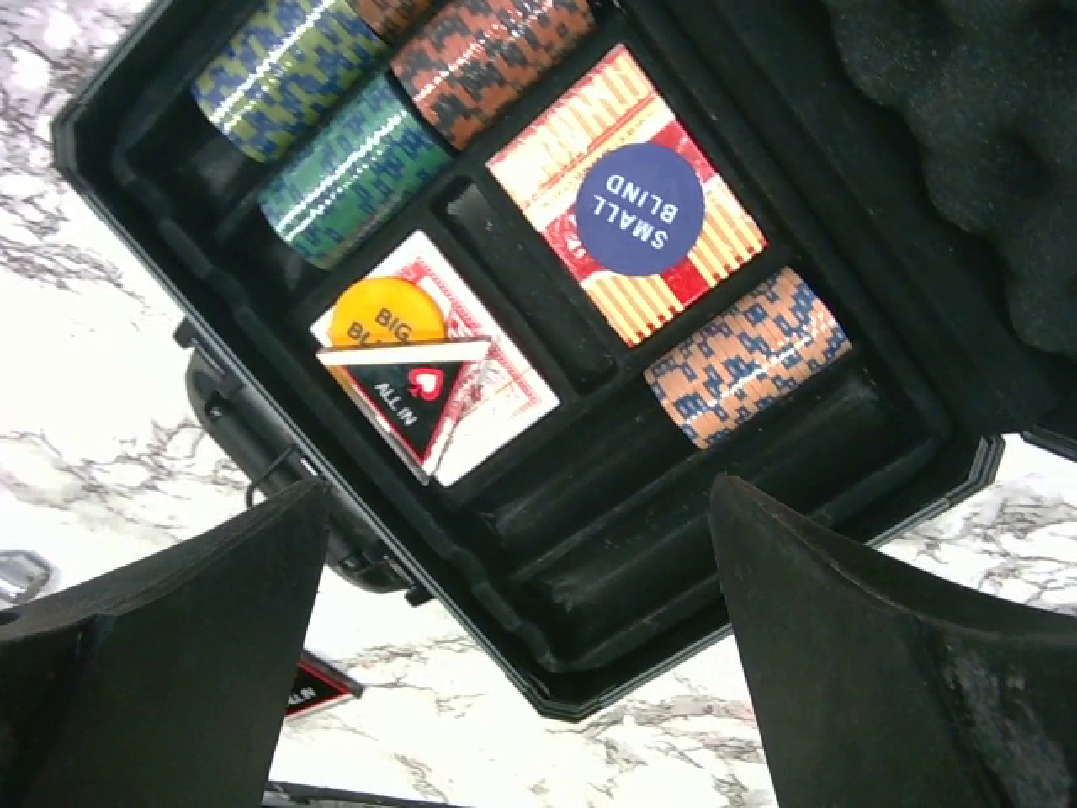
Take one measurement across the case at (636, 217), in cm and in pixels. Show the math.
True span: about 29.4 cm
Edges: (224, 446), (862, 93)
Apparent span = sqrt((862 - 224)^2 + (446 - 93)^2) = 729 px
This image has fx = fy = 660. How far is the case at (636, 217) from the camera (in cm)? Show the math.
Depth = focal length * true span / apparent span = 660 * 29.4 / 729 = 26.6 cm
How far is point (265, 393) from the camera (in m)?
0.263
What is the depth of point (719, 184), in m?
0.241
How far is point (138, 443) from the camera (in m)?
0.337
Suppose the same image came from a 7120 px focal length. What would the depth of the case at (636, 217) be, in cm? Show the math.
Depth = focal length * true span / apparent span = 7120 * 29.4 / 729 = 287.1 cm
